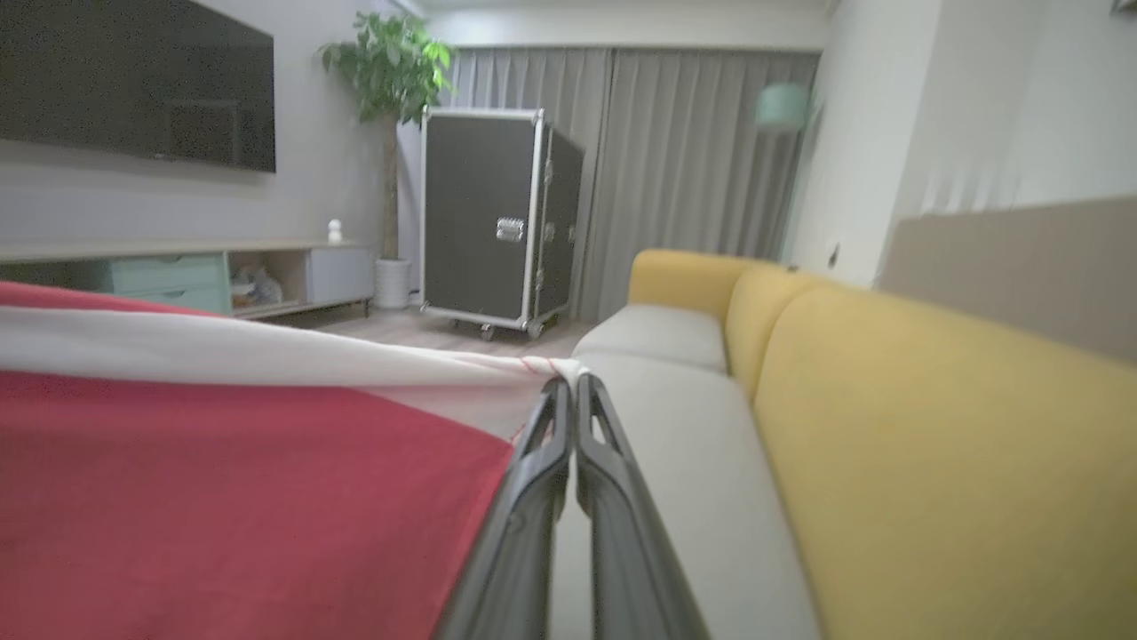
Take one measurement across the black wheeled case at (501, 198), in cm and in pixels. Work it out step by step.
True size ≈ 120.4 cm
Edges: (499, 326), (503, 110)
Size in the image = √((503 − 499)² + (326 − 110)²) = 216 px
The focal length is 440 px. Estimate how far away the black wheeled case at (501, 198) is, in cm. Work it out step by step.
Depth = focal length × true size ÷ size in the image = 440 × 120.4 ÷ 216 = 245.3 cm
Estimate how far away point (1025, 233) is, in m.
0.783
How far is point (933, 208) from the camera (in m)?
1.265
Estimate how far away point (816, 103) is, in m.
2.851
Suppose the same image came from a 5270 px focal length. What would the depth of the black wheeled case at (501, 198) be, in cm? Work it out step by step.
Depth = focal length × true size ÷ size in the image = 5270 × 120.4 ÷ 216 = 2937.5 cm
